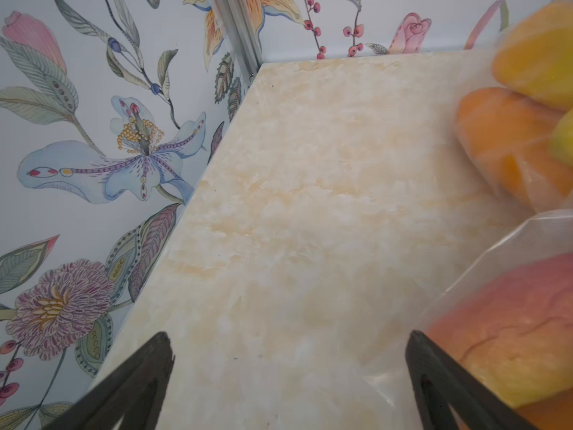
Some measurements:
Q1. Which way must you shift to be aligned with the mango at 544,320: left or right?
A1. right

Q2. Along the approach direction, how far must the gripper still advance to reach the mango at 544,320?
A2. approximately 2.2 cm

